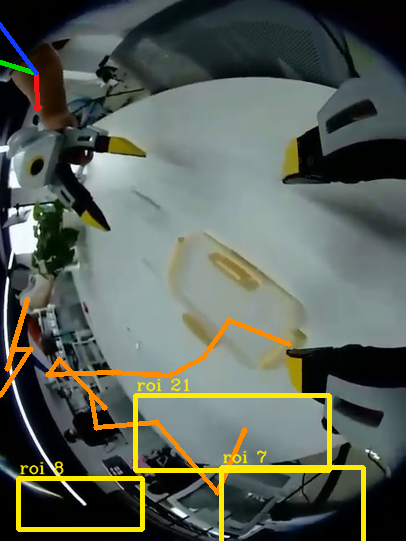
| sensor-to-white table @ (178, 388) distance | 13.6 in |
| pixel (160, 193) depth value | 11.2 in |
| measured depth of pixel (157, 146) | 10.9 in |
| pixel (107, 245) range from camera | 18.9 in |
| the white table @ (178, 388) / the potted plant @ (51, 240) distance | 29.0 in |
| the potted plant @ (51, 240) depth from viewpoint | 21.6 in |
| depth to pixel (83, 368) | 87.4 in |
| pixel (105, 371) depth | 84.3 in |
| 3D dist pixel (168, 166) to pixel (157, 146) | 2.7 in |
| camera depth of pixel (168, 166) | 10.3 in |
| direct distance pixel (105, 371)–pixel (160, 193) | 116.5 in |
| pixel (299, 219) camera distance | 6.0 in |
